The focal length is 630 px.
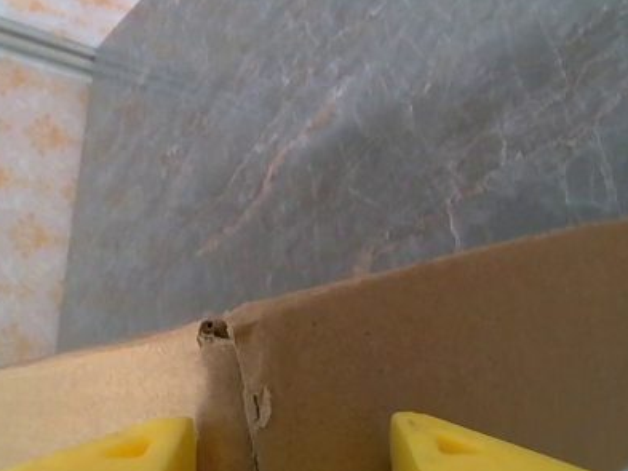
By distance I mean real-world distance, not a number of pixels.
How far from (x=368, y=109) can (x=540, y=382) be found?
226 millimetres

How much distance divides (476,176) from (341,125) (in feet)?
0.345

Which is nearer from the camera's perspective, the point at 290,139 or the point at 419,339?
the point at 419,339

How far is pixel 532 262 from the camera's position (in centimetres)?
13.6

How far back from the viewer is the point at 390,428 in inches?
3.68

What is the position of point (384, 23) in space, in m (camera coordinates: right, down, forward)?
(0.037, -0.114, 0.331)

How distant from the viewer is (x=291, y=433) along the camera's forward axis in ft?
0.297

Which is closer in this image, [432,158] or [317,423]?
[317,423]

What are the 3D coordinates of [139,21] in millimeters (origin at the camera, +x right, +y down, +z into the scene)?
(-194, -239, 678)

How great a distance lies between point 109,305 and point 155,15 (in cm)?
30.2

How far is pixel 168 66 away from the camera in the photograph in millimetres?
581

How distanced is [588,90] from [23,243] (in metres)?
0.745

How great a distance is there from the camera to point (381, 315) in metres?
0.106

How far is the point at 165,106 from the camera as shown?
0.572 m

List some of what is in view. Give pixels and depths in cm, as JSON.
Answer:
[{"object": "box", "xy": [285, 470], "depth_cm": 8.9}]

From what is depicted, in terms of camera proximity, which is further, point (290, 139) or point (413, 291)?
point (290, 139)

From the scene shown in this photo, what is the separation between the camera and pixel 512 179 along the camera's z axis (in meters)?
0.252

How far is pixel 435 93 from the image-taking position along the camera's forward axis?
0.293 meters
